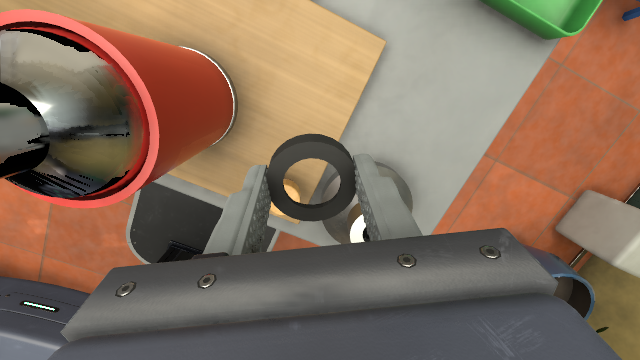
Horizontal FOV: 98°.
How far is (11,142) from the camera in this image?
11.3 centimetres

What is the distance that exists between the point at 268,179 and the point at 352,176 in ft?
0.150

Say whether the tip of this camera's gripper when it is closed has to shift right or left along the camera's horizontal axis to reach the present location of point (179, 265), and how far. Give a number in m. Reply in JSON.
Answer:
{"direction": "left", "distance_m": 0.033}

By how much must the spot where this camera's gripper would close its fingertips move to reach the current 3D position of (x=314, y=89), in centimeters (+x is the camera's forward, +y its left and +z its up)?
(15.9, 0.2, 10.1)

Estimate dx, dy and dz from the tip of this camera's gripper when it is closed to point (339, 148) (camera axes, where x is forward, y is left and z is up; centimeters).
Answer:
(-1.7, -1.5, 1.3)

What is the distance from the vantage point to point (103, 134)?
5.62 inches

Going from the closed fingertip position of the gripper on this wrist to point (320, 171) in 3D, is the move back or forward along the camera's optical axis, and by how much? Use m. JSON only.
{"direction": "forward", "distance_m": 0.193}

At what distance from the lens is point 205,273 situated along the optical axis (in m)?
0.073

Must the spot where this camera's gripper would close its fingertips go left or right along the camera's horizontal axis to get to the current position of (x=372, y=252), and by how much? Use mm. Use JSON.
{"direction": "right", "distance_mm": 19}

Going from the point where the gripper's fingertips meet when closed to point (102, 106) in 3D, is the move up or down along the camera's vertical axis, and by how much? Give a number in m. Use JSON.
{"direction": "up", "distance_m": 0.034}

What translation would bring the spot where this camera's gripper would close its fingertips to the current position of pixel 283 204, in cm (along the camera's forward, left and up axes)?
(-0.4, 1.6, -1.7)

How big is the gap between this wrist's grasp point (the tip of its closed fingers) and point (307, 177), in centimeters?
19.5

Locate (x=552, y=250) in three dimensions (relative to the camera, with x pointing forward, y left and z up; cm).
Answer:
(130.1, -108.3, -32.8)

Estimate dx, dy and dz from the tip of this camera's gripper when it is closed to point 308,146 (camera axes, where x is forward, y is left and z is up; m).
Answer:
(-0.021, 0.001, 0.014)

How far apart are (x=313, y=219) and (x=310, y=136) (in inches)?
1.97

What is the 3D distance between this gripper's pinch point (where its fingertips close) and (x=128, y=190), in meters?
0.115

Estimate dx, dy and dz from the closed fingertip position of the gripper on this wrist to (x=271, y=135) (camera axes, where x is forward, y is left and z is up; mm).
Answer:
(176, 54, 51)

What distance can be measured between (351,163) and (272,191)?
4.6cm

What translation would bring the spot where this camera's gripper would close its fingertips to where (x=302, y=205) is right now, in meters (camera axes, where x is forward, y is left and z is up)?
(-0.001, 0.005, -0.018)

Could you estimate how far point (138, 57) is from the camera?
0.531ft
